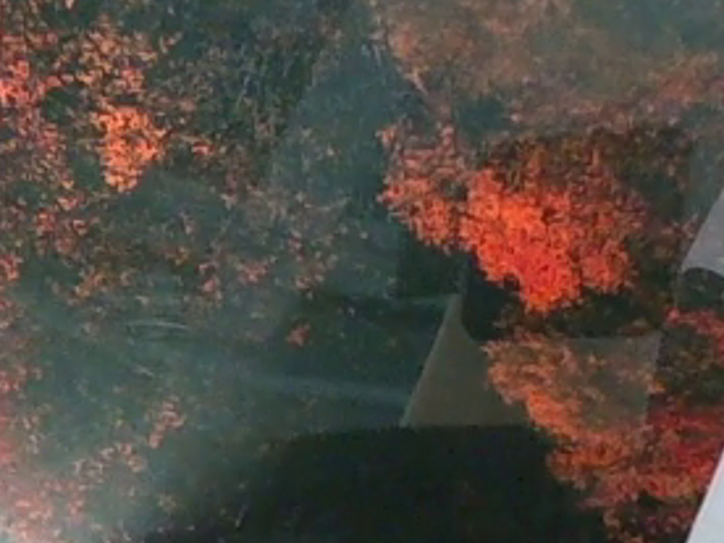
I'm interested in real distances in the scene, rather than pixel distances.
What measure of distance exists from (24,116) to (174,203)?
0.018 metres

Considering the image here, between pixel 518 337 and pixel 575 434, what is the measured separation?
0.010m

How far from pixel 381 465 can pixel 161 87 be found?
0.042 m

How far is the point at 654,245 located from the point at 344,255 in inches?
1.13

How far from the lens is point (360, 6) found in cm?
9.8

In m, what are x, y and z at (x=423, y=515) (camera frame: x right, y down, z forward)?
(0.006, 0.023, 0.097)

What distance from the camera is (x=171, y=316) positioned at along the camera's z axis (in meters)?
0.102

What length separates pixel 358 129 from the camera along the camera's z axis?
0.322 ft

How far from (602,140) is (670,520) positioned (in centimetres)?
3.5

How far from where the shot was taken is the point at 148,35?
0.103 m

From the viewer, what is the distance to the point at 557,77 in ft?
0.310

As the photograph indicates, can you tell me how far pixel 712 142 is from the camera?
0.091 metres

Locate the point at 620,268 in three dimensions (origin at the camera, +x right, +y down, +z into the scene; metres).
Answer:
(0.024, 0.000, 0.093)

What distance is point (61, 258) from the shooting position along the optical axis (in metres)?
0.105

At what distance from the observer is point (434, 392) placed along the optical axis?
0.317 ft

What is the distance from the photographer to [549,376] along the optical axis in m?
0.094

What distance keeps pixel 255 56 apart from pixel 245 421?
0.035 m

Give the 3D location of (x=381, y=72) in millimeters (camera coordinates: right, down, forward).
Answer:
(2, -19, 98)
